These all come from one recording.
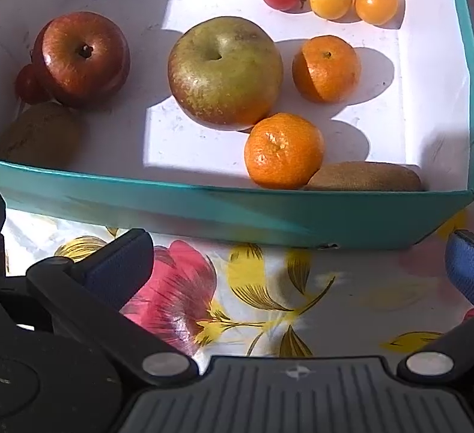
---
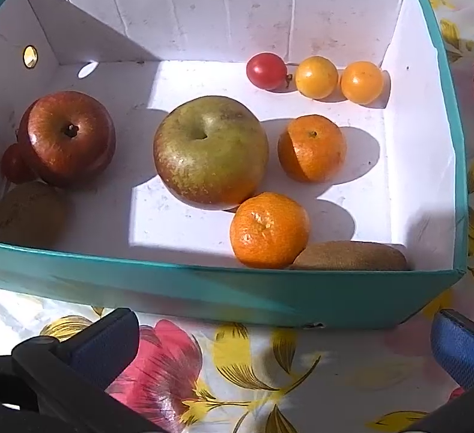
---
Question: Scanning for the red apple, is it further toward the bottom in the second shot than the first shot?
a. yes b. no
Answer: a.

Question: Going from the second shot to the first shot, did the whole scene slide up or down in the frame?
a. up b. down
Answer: a.

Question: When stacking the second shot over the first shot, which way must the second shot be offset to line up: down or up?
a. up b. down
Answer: a.

